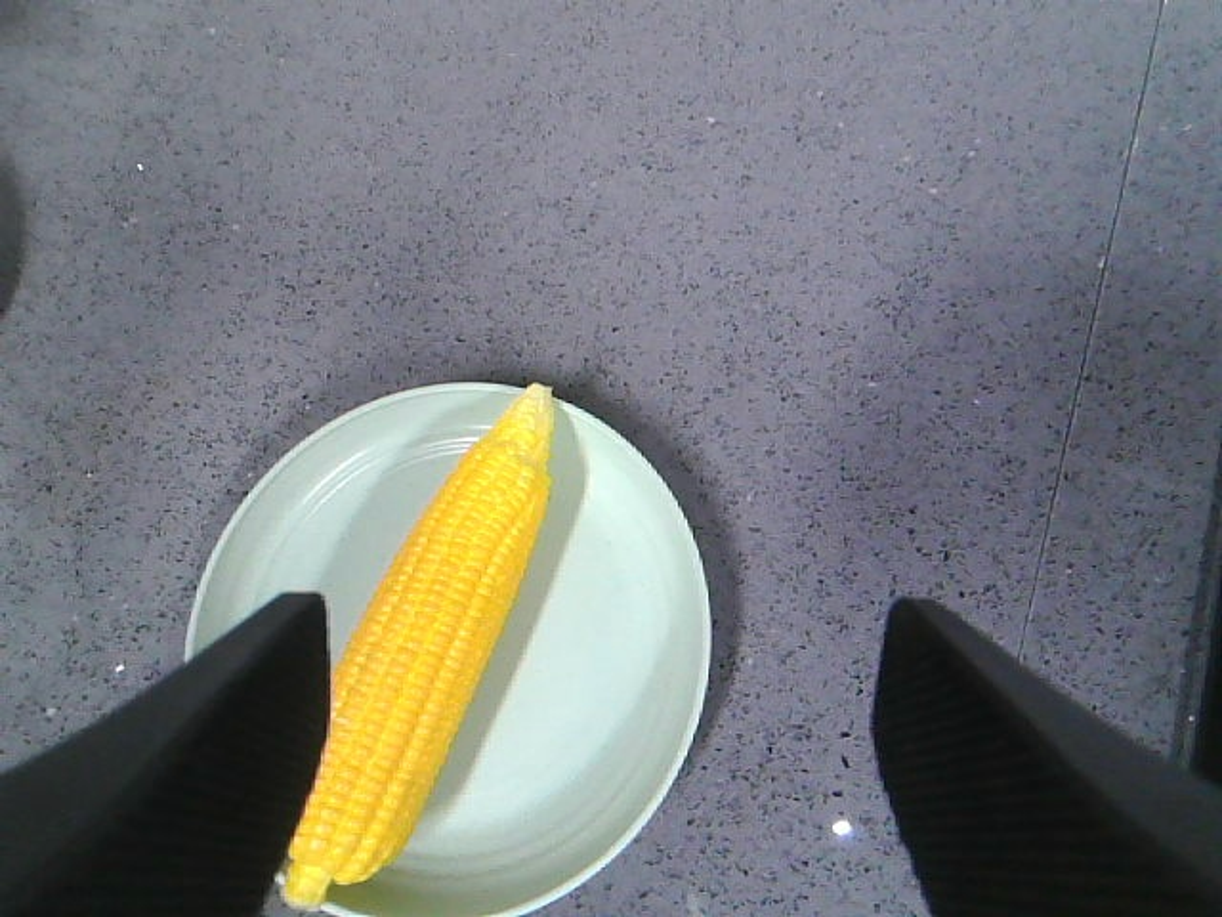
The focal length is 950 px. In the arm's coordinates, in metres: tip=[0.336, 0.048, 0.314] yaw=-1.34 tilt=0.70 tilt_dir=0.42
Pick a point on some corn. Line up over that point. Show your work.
Corn: pixel (409, 669)
Going straight down, the gripper lands at: (692, 716)
Offset right in the image ~ -0.092 m
Offset up in the image ~ 0.013 m
Image right, in the arm's axes = (cos(yaw), sin(yaw)) = (cos(-1.34), sin(-1.34)) = (0.229, -0.973)
Image up, in the arm's axes = (-sin(yaw), cos(yaw)) = (0.973, 0.229)
Move = offset right * image right + offset up * image up = -0.092 * (0.229, -0.973) + 0.013 * (0.973, 0.229) = (-0.008, 0.092) m
Goal = tip + move = (0.336, 0.048) + (-0.008, 0.092) = (0.328, 0.140) m
Distance to move = sqrt((-0.008)**2 + 0.092**2) = 0.092 m
Lined up to begin with (within 0.02 m)? 0.092 >= 0.02, so no
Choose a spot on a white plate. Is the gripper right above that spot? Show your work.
White plate: pixel (569, 746)
Going straight down, the gripper lands at: (692, 716)
Offset right in the image ~ -0.045 m
Offset up in the image ~ -0.010 m
Image right, in the arm's axes = (cos(yaw), sin(yaw)) = (cos(-1.34), sin(-1.34)) = (0.229, -0.973)
Image up, in the arm's axes = (-sin(yaw), cos(yaw)) = (0.973, 0.229)
Move = offset right * image right + offset up * image up = -0.045 * (0.229, -0.973) + (-0.010) * (0.973, 0.229) = (-0.020, 0.041) m
Goal = tip + move = (0.336, 0.048) + (-0.020, 0.041) = (0.316, 0.089) m
Distance to move = sqrt((-0.020)**2 + 0.041**2) = 0.046 m
Lined up (within 0.02 m)? 0.046 >= 0.02, so no
